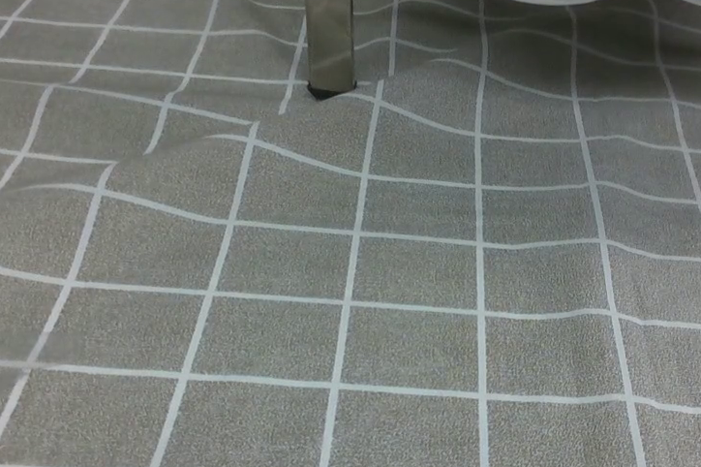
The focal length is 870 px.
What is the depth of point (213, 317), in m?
0.298
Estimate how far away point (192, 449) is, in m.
0.259
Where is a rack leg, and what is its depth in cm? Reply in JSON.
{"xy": [331, 37], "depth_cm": 38.0}
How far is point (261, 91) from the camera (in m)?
0.405
